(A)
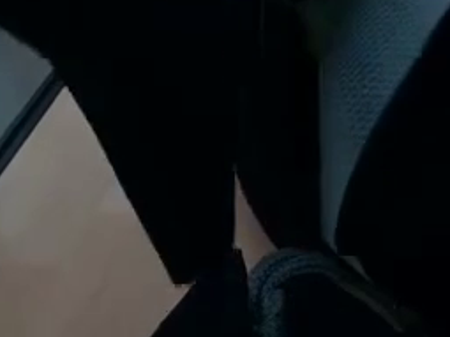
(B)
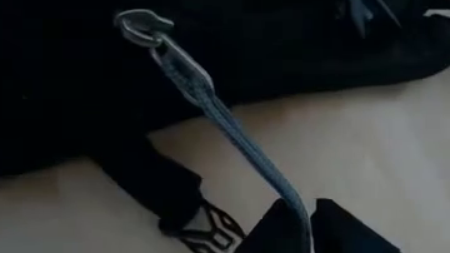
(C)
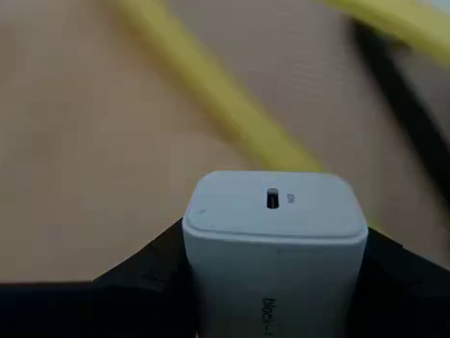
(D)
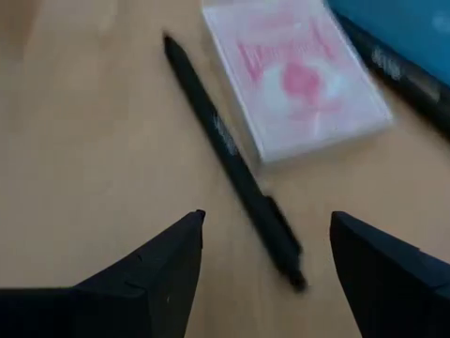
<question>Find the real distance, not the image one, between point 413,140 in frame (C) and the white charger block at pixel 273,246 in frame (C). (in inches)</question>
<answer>Roughly 3.7 inches.</answer>
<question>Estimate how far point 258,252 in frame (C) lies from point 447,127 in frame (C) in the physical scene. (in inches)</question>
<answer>Roughly 4.3 inches.</answer>
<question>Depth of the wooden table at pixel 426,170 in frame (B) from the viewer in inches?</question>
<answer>Roughly 10.2 inches.</answer>
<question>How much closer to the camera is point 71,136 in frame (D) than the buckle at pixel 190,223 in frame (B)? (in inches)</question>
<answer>1.8 inches.</answer>
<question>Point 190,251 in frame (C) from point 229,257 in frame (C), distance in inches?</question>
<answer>Roughly 0.3 inches.</answer>
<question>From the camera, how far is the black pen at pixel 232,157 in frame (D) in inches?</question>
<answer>Roughly 5.6 inches.</answer>
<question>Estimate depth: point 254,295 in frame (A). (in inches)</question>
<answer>Roughly 3.5 inches.</answer>
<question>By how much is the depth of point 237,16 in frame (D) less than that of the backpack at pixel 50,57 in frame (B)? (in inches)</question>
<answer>1.8 inches.</answer>
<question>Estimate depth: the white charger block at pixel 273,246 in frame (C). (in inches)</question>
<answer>Roughly 2.5 inches.</answer>
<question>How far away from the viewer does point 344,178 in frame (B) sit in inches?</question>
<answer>Roughly 9.2 inches.</answer>
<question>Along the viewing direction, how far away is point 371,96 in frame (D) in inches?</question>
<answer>Roughly 5.6 inches.</answer>
